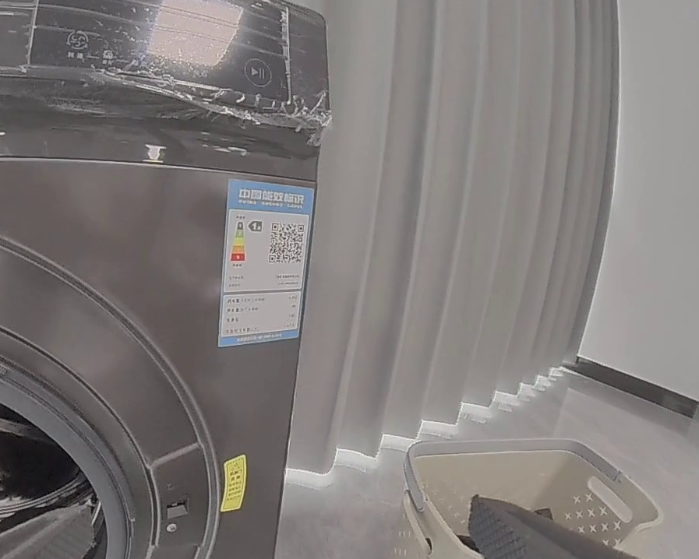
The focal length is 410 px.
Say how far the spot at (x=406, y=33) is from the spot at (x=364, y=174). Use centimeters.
36.7 cm

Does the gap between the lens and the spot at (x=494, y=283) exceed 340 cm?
no

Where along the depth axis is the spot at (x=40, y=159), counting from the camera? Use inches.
6.4 in

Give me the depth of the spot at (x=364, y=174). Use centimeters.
86.5 cm

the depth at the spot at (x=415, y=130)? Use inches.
37.8 in

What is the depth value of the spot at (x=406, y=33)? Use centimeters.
88.0 cm

